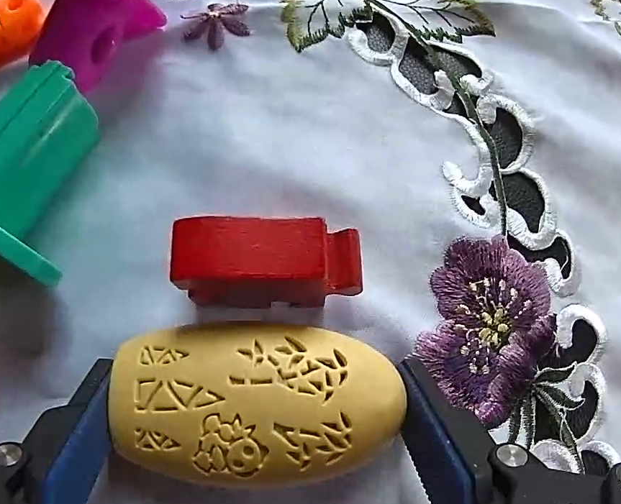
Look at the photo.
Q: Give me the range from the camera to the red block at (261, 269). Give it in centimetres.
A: 9.8 centimetres
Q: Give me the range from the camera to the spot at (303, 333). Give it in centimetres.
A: 10.4 centimetres
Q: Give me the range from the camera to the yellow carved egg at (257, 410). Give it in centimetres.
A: 9.3 centimetres
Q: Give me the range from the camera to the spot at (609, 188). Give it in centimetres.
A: 14.6 centimetres
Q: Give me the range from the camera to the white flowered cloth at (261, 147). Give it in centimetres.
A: 14.2 centimetres
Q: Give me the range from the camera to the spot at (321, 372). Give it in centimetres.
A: 9.8 centimetres
